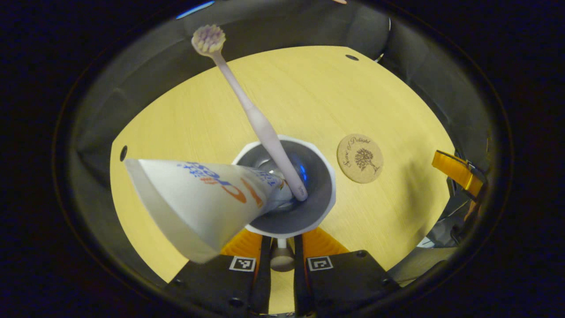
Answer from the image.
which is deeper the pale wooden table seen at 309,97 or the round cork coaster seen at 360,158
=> That's the pale wooden table.
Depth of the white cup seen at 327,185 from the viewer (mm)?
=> I'd estimate 104 mm.
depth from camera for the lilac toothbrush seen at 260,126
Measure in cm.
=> Roughly 8.9 cm.
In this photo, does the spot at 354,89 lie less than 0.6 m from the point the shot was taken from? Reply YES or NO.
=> YES.
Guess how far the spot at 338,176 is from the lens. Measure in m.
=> It's 0.232 m away.
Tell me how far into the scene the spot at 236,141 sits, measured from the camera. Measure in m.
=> Its depth is about 0.259 m.
